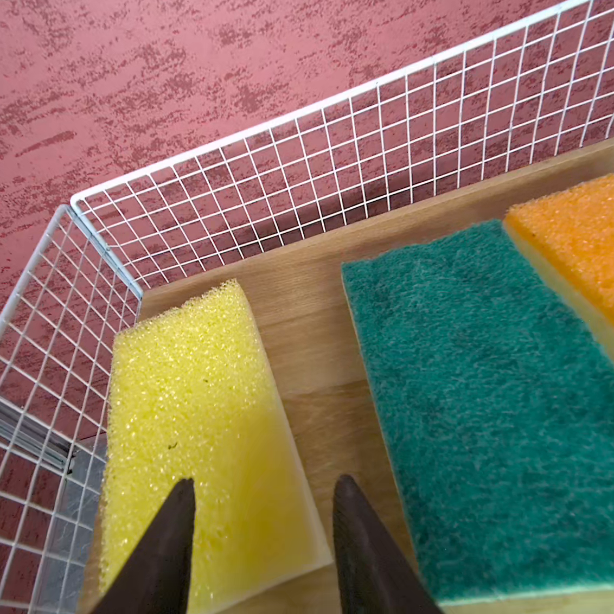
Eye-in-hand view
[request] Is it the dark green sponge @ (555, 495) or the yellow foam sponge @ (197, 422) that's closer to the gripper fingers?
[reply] yellow foam sponge
